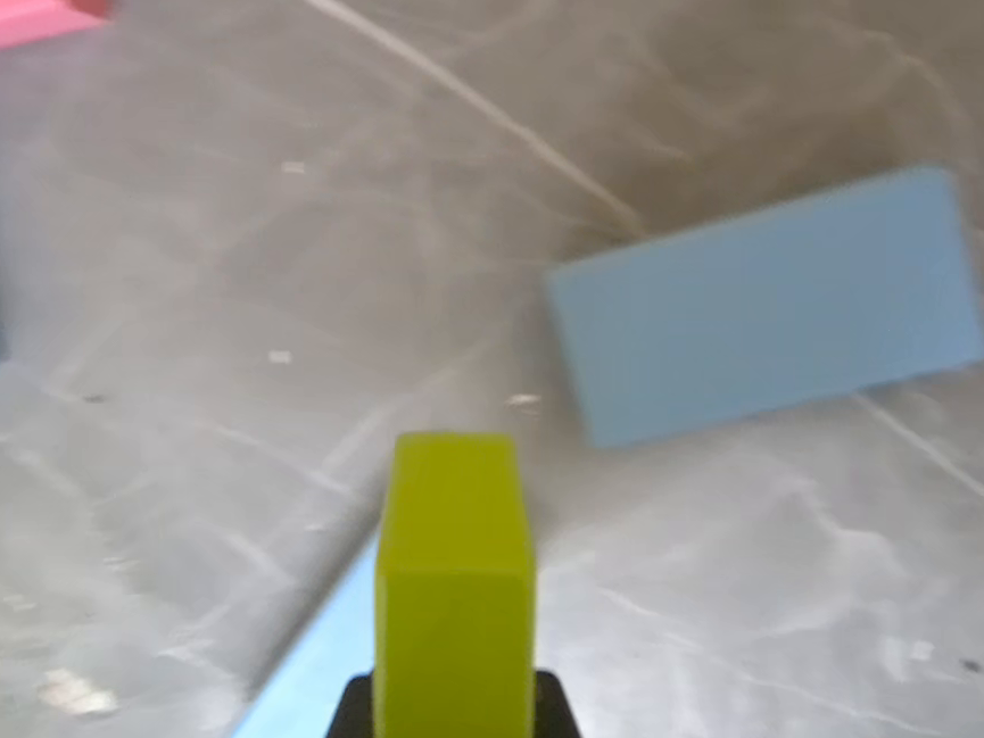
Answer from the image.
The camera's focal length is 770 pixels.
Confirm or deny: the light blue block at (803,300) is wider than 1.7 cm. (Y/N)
Y.
